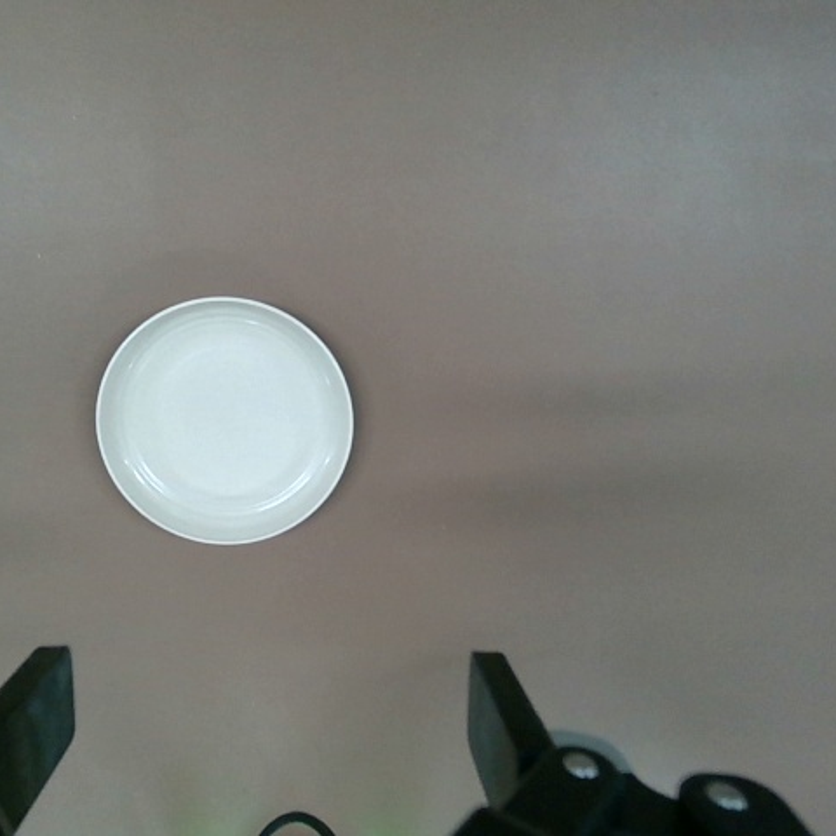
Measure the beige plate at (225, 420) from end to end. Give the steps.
Actual span ≈ 20.0 cm
Endpoints: (94, 421), (354, 421)
Span in pixels = 354 - 94 = 260 px
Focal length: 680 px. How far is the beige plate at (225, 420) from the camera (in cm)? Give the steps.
Depth = focal length · actual span / span in pixels = 680 · 20.0 / 260 = 52.3 cm
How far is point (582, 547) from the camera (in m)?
0.588
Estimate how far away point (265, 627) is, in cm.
59.6
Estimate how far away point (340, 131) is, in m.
0.499
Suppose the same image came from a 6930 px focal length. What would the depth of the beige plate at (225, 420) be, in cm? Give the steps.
Depth = focal length · actual span / span in pixels = 6930 · 20.0 / 260 = 533.1 cm
